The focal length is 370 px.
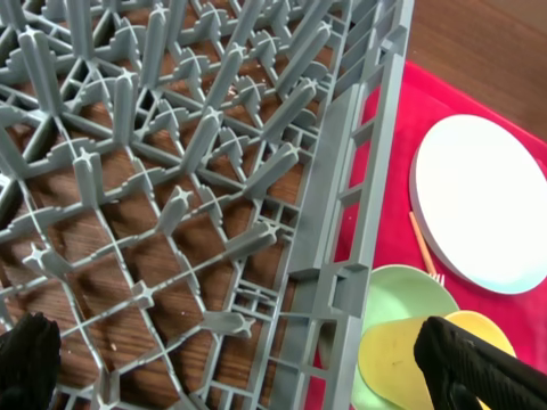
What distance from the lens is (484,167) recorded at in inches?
16.32

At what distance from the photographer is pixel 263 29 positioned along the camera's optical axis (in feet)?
1.146

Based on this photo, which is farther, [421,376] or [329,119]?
[329,119]

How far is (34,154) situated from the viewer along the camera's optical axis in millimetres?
240

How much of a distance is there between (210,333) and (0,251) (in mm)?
152

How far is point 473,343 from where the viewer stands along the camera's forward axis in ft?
0.259

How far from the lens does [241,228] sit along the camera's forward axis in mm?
294

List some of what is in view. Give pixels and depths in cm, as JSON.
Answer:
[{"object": "plate", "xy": [484, 205], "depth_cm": 40.3}]

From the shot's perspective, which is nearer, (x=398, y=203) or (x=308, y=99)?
(x=308, y=99)

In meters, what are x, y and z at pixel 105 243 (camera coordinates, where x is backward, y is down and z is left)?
(-0.252, 0.027, 0.119)

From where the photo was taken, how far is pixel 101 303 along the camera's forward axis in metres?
0.242

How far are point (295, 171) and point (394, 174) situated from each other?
0.107 metres

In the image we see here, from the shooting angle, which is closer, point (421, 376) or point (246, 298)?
point (421, 376)

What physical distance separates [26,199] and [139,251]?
0.266ft

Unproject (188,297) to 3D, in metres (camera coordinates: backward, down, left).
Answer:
(-0.266, 0.068, 0.062)

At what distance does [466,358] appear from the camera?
0.258 feet

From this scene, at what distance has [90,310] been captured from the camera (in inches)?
9.38

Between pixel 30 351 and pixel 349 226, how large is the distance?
0.925 feet
